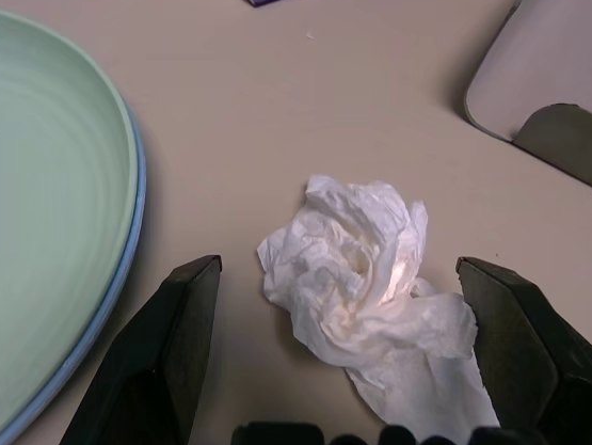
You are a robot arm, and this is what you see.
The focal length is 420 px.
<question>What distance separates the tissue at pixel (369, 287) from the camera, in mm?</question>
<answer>Roughly 121mm.</answer>
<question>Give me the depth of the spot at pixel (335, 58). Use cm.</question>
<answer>Roughly 21.0cm.</answer>
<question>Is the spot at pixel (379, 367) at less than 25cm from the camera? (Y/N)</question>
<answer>Y</answer>
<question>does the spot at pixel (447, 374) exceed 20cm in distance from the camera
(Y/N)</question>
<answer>N</answer>
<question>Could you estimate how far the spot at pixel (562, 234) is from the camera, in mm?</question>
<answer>It's roughly 161mm from the lens.</answer>
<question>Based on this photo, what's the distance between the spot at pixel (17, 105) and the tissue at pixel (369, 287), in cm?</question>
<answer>It comes to 15.6cm.</answer>
